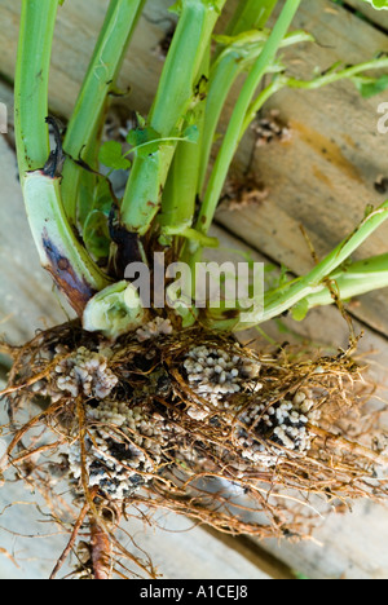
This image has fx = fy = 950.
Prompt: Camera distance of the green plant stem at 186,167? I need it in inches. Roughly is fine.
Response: 21

